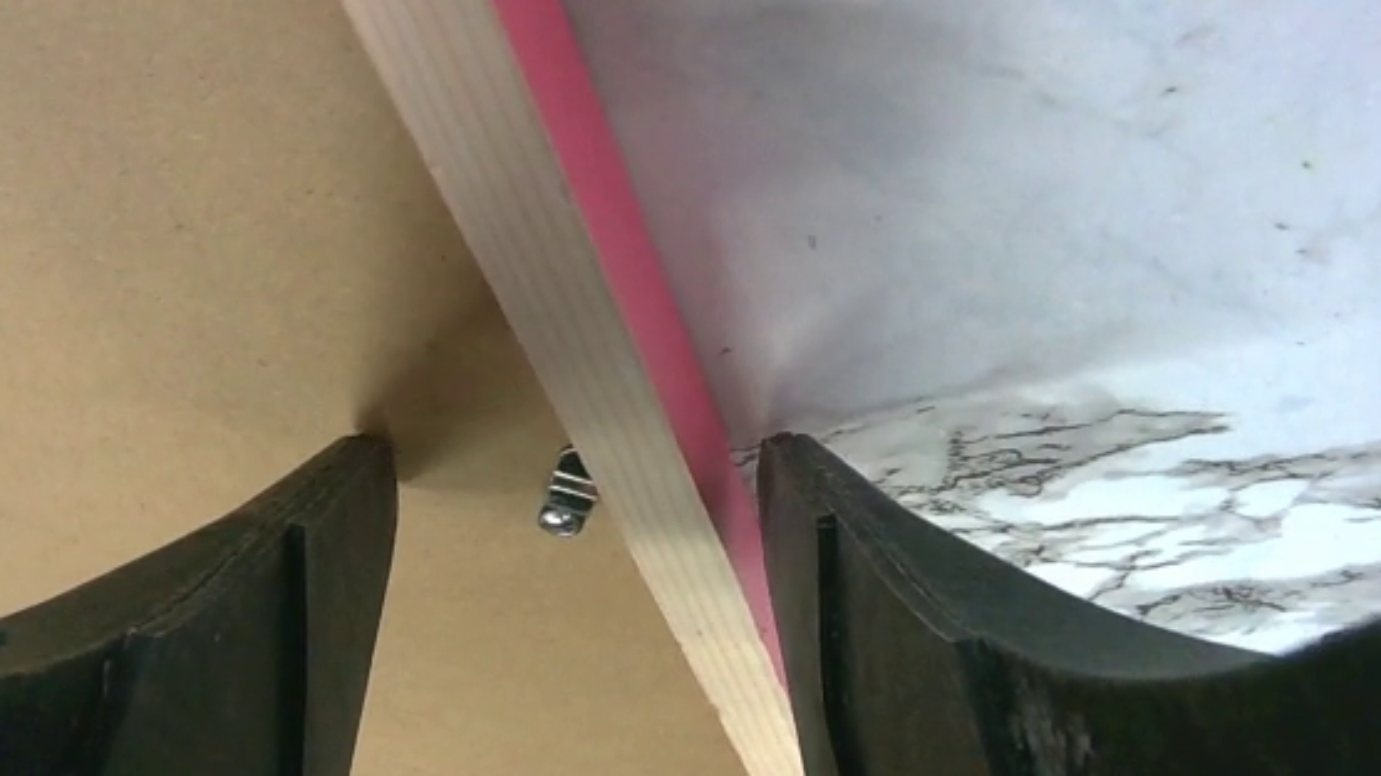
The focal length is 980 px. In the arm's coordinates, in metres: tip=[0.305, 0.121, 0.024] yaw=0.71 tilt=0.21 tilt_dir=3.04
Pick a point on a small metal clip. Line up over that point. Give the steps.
Small metal clip: pixel (569, 497)
Spot straight below the gripper: (578, 449)
Error right in the image ≈ -0.001 m
Error up in the image ≈ -0.011 m
Image right, in the arm's axes = (cos(yaw), sin(yaw)) = (cos(0.71), sin(0.71)) = (0.758, 0.652)
Image up, in the arm's axes = (-sin(yaw), cos(yaw)) = (-0.652, 0.758)
Move = error right × image right + error up × image up = -0.001 × (0.758, 0.652) + (-0.011) × (-0.652, 0.758) = (0.006, -0.009) m
Target = tip + move = (0.305, 0.121) + (0.006, -0.009) = (0.311, 0.112) m
Length of the move = √(0.006² + (-0.009)²) = 0.011 m
Lined up already (within 0.02 m)? 0.011 < 0.02, so yes
